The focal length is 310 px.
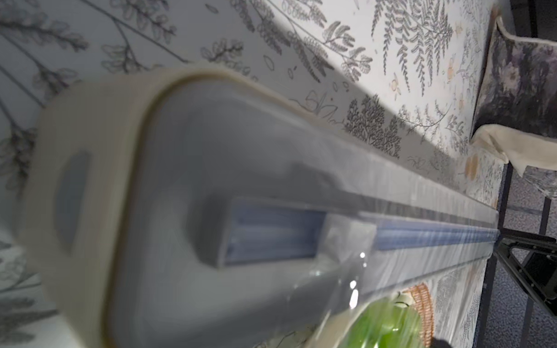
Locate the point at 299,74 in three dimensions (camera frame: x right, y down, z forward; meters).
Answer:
(0.011, -0.045, 0.150)

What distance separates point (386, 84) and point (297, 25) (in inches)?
3.62

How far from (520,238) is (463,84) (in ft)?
0.573

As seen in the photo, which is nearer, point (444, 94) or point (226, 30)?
point (226, 30)

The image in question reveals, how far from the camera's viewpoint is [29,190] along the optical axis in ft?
0.292

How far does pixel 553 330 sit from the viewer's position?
0.555m

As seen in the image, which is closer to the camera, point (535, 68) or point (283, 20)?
point (283, 20)

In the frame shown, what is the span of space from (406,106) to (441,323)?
32.8 cm

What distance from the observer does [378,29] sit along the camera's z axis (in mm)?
192

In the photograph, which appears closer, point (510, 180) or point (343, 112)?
point (343, 112)

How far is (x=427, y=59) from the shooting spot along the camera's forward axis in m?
0.250

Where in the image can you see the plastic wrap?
(323,306)

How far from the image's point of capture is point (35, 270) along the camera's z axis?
0.312 ft

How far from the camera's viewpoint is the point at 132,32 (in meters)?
0.102

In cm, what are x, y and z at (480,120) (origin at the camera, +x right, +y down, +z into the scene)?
(27.6, -6.9, 37.8)

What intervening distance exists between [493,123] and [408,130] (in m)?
0.230

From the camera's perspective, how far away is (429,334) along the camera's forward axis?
0.763ft

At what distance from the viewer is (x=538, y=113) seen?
361mm
